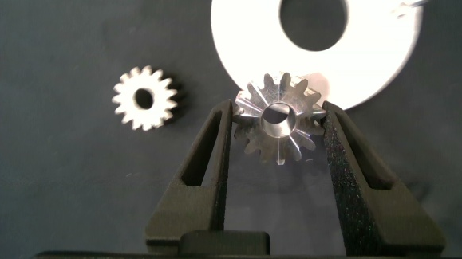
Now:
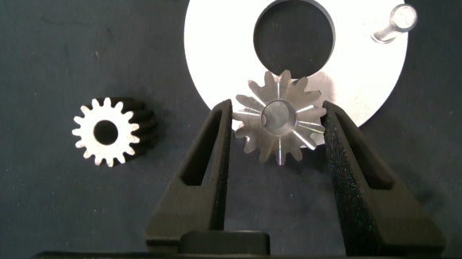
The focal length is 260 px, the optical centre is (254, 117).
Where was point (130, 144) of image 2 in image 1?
[165, 110]
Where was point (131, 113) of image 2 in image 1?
[167, 80]
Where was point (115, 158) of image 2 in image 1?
[151, 123]
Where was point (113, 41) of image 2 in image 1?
[148, 18]
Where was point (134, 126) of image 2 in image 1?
[172, 91]
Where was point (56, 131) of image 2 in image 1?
[95, 100]
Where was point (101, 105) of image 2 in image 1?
[140, 73]
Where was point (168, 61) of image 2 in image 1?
[198, 37]
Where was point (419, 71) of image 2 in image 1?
[426, 47]
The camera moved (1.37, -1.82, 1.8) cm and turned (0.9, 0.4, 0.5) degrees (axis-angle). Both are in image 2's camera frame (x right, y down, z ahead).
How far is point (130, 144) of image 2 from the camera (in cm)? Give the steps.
Same point in image 1: (165, 110)
Lens distortion: small
Corrected for the turn = (165, 110) rotated by (-0.9, -0.4, -0.5) degrees = (163, 115)
Parallax in x = 163 − 130 = 33 px
Pixels from centre = 163 − 254 = -91 px
Depth = (focal length × move right − pixels from centre × move ahead) / parallax = (260 × 1.37 − (-91) × 1.8) / 33 = (356.2 − (-163.8)) / 33 = 520 / 33 = 15.8 cm
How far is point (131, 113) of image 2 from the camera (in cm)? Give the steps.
Same point in image 1: (167, 80)
Lens distortion: small
Corrected for the turn = (167, 80) rotated by (-0.9, -0.4, -0.5) degrees = (165, 85)
Parallax in x = 165 − 131 = 34 px
Pixels from centre = 165 − 254 = -89 px
Depth = (focal length × move right − pixels from centre × move ahead) / parallax = (260 × 1.37 − (-89) × 1.8) / 34 = (356.2 − (-160.2)) / 34 = 516.4 / 34 = 15.2 cm
